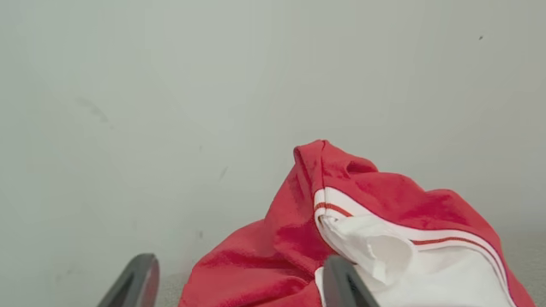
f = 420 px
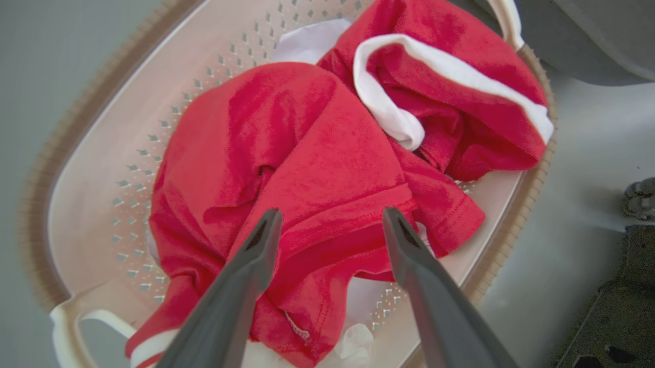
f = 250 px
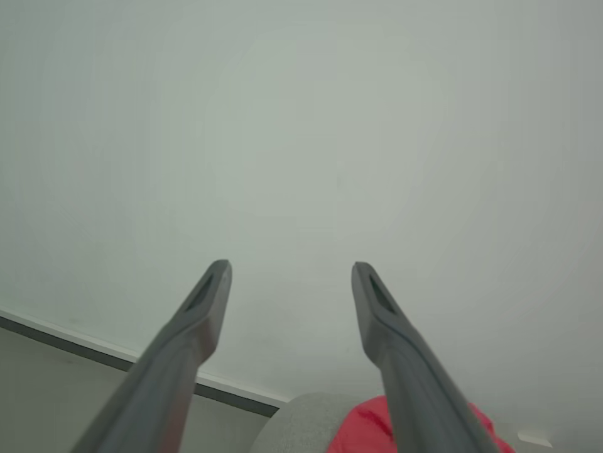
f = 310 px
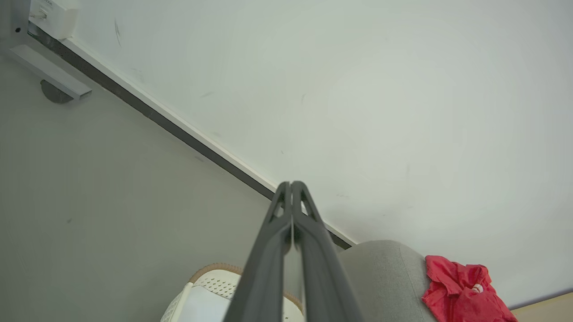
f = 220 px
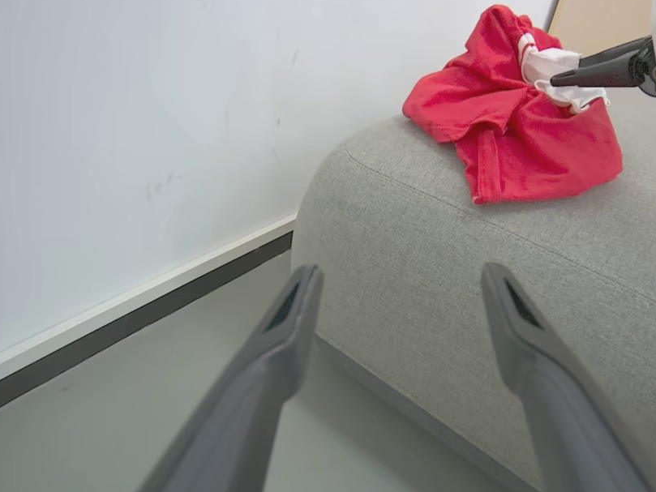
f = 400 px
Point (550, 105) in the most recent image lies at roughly 33.8 centimetres from the camera.
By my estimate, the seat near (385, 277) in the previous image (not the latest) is 54.2 centimetres from the camera.
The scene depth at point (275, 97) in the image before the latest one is 60.4 centimetres.
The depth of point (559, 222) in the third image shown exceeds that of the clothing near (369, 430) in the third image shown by 18.1 centimetres.
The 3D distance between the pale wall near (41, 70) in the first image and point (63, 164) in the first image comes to 10.5 centimetres.
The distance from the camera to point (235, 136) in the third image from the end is 55.1 centimetres.
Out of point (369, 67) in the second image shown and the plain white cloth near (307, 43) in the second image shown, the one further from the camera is the plain white cloth near (307, 43) in the second image shown.
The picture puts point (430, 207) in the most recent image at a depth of 34.0 centimetres.
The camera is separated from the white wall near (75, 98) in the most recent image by 41.8 centimetres.
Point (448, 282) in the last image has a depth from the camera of 32.8 centimetres.
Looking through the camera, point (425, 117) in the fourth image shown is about 60.5 centimetres away.
